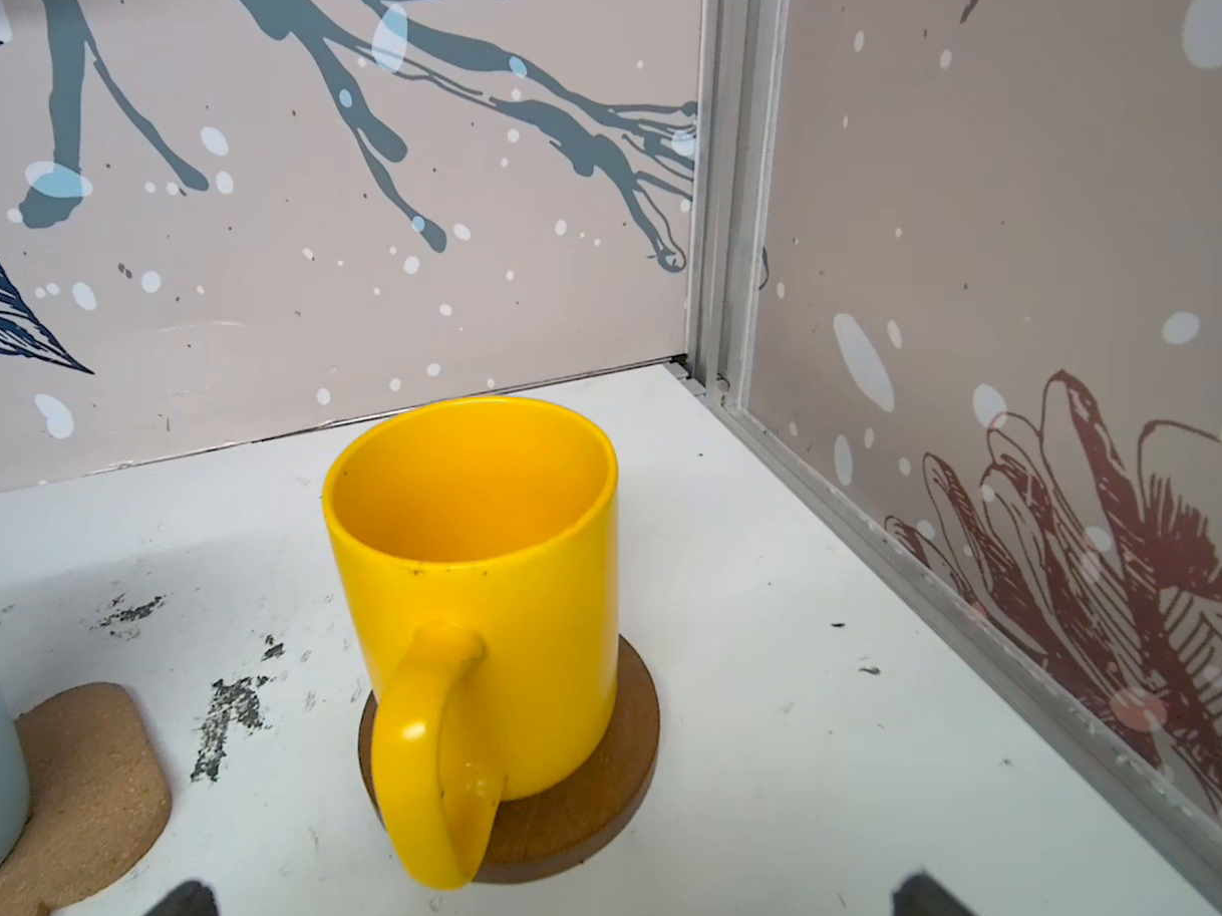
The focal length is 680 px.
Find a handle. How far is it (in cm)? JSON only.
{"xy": [434, 799], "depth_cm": 14.6}
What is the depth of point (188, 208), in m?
0.40
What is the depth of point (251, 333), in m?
0.45
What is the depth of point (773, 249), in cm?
45.4
